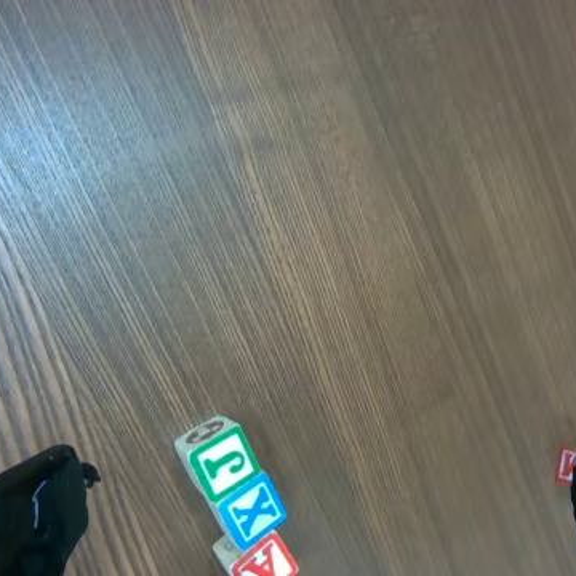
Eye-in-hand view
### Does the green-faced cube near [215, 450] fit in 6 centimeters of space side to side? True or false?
True.

